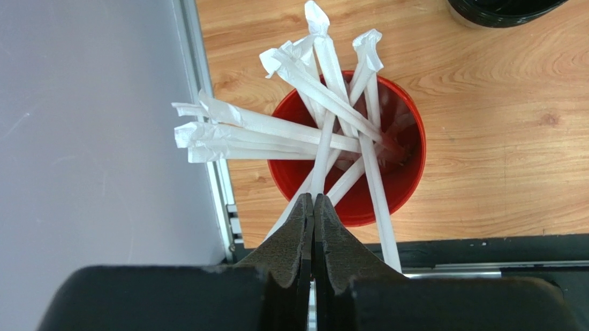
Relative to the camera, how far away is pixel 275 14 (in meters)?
0.377

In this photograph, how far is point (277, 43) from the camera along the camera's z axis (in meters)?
0.382

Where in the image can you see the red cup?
(407,164)

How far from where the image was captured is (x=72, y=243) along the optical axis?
31.3 centimetres

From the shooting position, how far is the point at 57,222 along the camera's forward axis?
0.301 metres

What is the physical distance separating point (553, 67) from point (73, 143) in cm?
44.3

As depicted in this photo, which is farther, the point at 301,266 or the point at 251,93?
the point at 251,93

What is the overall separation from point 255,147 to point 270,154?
1.5 cm

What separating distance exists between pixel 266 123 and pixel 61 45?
23.6cm

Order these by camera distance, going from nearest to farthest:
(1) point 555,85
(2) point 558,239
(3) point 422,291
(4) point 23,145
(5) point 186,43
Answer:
(3) point 422,291 < (4) point 23,145 < (1) point 555,85 < (2) point 558,239 < (5) point 186,43

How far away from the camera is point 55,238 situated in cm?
29.9

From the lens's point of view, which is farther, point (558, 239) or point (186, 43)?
point (186, 43)

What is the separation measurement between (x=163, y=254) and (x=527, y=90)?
42.3 cm

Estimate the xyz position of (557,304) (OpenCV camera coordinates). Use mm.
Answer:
(24, 13, 30)

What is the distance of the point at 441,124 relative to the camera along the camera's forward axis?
34.5 centimetres

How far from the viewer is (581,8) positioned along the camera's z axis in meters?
0.287

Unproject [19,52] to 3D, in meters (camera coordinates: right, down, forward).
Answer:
(-0.217, -0.089, 0.285)

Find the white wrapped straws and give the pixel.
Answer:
(322,92)

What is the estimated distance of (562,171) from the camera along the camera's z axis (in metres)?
0.318
